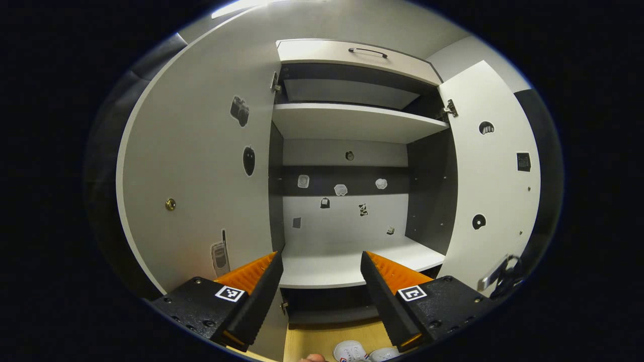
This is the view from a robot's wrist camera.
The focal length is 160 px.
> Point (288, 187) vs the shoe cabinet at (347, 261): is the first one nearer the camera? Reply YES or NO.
NO
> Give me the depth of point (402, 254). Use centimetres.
Around 39.4 cm
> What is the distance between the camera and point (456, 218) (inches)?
Around 11.9 in
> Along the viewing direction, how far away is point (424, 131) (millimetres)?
Around 397 mm
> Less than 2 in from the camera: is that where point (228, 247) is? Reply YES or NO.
NO
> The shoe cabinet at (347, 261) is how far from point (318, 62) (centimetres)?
Around 62.7 cm
